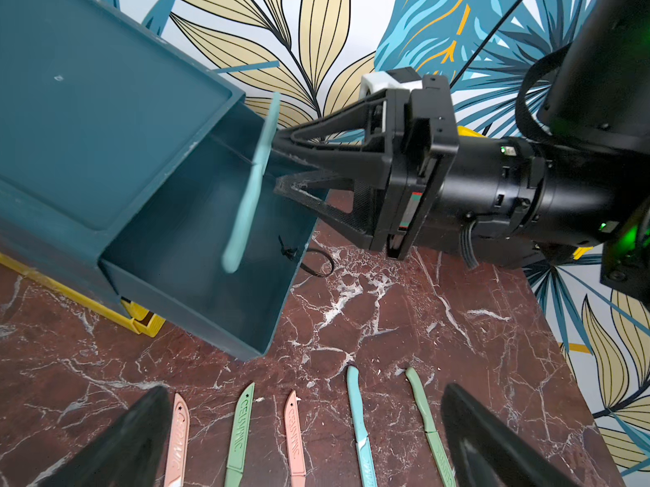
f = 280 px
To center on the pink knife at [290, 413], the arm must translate left.
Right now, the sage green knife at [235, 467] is 0.302 metres from the gripper tips.
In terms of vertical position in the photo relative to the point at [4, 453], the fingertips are further up.
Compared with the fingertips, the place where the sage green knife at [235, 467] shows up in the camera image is lower.
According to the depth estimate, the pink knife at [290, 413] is 0.358 metres from the camera.
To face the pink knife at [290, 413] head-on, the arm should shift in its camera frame down.
